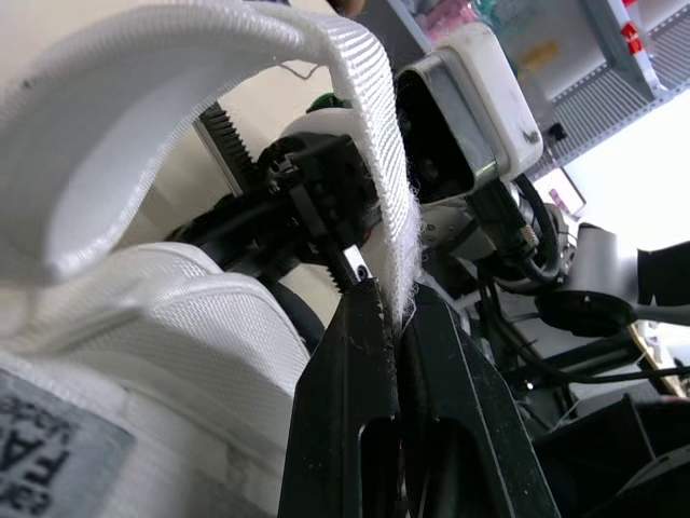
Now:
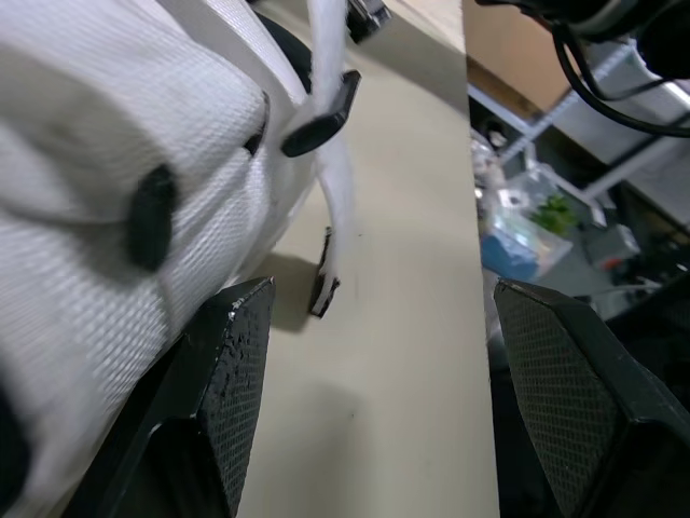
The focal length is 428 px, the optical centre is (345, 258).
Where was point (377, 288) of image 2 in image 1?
out of view
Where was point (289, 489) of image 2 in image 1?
out of view
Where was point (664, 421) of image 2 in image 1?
on the gripper
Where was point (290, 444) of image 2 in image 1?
out of view
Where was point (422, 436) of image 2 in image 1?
out of view
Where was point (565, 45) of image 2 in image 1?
[485, 279]
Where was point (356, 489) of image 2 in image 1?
out of view
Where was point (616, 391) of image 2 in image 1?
on the gripper
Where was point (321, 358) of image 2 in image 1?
out of view
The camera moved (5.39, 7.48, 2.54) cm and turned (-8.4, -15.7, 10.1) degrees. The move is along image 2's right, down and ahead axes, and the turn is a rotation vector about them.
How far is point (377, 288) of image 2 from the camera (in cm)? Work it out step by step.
Match in image 1: out of view, so can't triangulate
Estimated depth ≈ 14.5 cm
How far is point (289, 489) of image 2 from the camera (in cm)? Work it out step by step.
Match in image 1: out of view, so can't triangulate
Estimated depth ≈ 9.6 cm
